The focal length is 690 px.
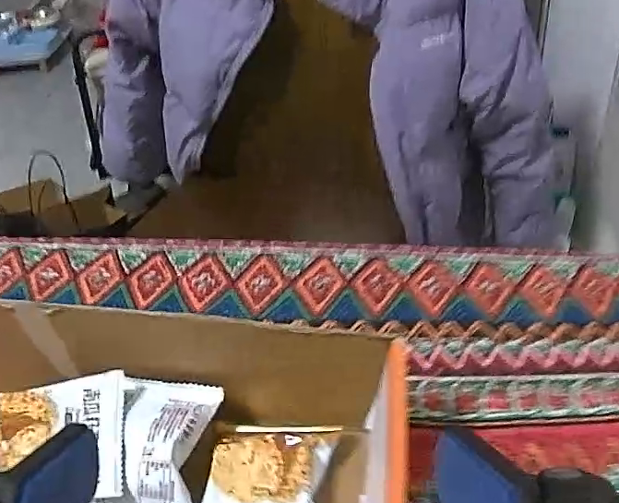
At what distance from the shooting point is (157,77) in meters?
1.120

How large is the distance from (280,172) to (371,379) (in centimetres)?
80.6

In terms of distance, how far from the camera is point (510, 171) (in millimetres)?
1038

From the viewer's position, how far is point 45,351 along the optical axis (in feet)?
1.103

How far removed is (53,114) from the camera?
7.291 ft

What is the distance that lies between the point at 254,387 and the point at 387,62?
681 millimetres

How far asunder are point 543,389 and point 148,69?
0.921 m

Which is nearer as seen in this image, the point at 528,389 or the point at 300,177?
the point at 528,389

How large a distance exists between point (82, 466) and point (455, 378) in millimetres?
283

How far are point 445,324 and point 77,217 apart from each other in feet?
3.249

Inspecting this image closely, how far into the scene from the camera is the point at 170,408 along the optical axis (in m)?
0.318

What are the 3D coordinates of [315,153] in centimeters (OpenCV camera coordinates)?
(0.9, -15.2, 106.3)

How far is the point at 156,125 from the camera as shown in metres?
1.164

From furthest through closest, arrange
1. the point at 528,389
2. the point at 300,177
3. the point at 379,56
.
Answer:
the point at 300,177 → the point at 379,56 → the point at 528,389

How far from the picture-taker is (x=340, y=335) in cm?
30.6

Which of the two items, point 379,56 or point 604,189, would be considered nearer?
point 379,56

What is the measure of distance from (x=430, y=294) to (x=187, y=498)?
7.90 inches

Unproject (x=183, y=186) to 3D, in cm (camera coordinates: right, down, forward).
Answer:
(-20.6, -10.6, 111.0)

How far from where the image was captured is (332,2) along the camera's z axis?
892 mm

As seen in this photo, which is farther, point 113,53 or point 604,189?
point 604,189

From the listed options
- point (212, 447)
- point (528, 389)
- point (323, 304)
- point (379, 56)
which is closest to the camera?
point (212, 447)

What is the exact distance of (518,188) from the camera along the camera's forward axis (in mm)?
1055

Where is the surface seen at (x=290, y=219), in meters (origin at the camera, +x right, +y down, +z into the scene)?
(-0.030, -0.050, 1.072)
